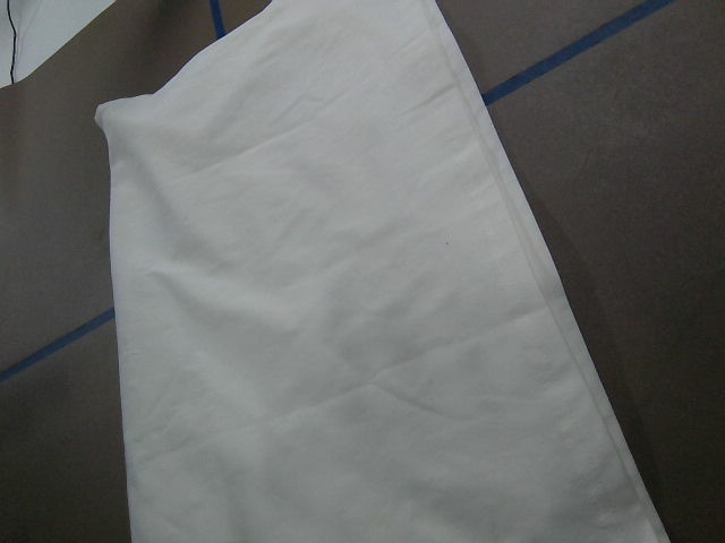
Looking through the camera, the point at x=478, y=307 is about 30.1 centimetres away.
The camera depth at the point at x=158, y=415 is 38.2 centimetres.
Between the point at x=93, y=307 and the point at x=357, y=101, the lens is nearest to the point at x=357, y=101.
